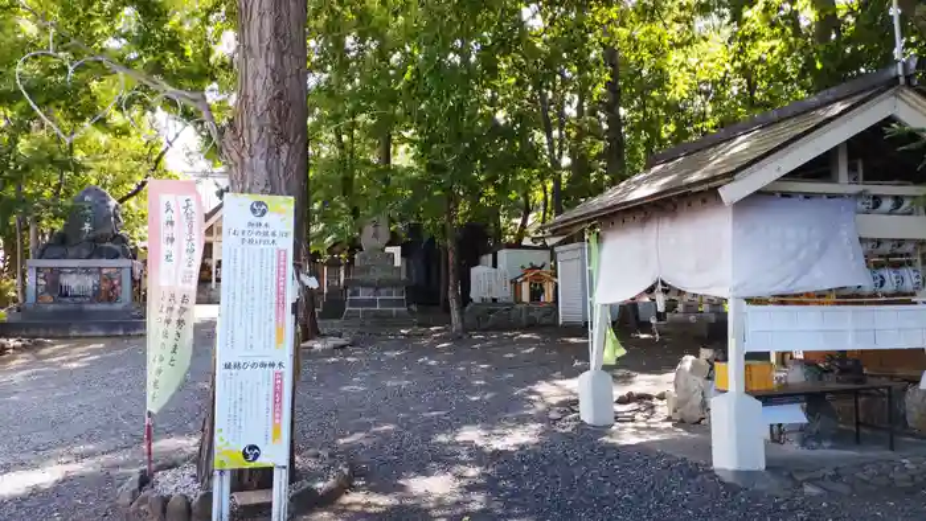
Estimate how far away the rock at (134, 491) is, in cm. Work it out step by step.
Endpoints: (146, 471), (118, 506)
Real size ~ 39.9 cm
Size in the image = sqrt((146 - 118)**2 + (506 - 471)**2) = 45 px
Focal length ~ 670 px
Distance = focal length * real size / size in the image = 670 * 39.9 / 45 = 594.1 cm
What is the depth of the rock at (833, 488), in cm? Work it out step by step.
Endpoints: (813, 483), (852, 490)
Real size ~ 35.6 cm
Size in the image = sqrt((852 - 813)**2 + (490 - 483)**2) = 40 px
Distance = focal length * real size / size in the image = 670 * 35.6 / 40 = 596.3 cm
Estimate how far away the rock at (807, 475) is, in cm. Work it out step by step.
Endpoints: (792, 474), (826, 471)
Real size ~ 32.0 cm
Size in the image = sqrt((826 - 792)**2 + (474 - 471)**2) = 34 px
Distance = focal length * real size / size in the image = 670 * 32.0 / 34 = 630.6 cm
